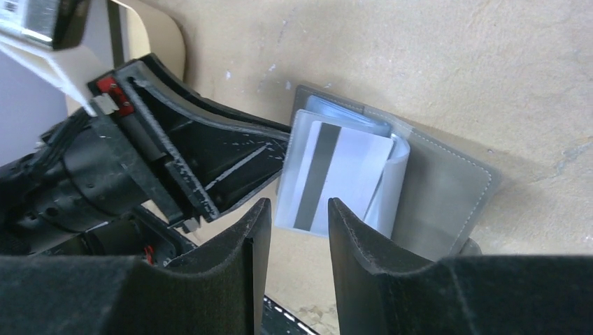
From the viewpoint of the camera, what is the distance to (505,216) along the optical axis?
18.1cm

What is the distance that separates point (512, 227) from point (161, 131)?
210 millimetres

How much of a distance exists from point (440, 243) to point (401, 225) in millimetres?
28

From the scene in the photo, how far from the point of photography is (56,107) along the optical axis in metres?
0.562

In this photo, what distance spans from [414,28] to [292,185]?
0.412ft

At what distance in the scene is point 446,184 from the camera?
196 mm

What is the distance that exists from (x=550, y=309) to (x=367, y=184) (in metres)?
0.175

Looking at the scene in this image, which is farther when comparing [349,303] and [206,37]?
[206,37]

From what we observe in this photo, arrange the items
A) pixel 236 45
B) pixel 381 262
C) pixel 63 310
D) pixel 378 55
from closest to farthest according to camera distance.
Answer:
pixel 63 310 < pixel 381 262 < pixel 378 55 < pixel 236 45

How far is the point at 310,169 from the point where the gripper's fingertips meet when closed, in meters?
0.058

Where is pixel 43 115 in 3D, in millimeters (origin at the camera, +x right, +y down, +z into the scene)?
(-477, -106, 552)

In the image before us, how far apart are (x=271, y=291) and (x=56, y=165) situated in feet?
0.775

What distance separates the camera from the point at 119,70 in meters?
0.146

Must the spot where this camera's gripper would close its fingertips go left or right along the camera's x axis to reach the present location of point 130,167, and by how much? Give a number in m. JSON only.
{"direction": "left", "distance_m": 0.090}

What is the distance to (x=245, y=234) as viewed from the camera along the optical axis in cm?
9.6

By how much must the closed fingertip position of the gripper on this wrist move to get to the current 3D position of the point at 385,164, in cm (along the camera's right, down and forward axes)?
(5.6, -2.1, 4.8)

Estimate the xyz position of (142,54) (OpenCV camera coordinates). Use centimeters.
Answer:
(-18.9, -14.0, 35.5)

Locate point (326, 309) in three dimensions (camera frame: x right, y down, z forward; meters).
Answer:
(0.024, 0.131, 0.290)

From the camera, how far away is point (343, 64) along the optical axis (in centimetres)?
21.6

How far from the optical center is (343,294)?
0.306 feet

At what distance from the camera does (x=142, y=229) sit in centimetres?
44.7

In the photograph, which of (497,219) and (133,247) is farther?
(133,247)

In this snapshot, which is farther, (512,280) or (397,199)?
(397,199)

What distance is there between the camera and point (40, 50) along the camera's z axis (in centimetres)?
13.5

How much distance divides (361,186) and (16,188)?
0.658 feet

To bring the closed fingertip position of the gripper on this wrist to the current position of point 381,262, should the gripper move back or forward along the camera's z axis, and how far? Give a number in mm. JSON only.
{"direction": "back", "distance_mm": 78}

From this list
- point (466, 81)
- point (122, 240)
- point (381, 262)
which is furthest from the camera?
point (122, 240)
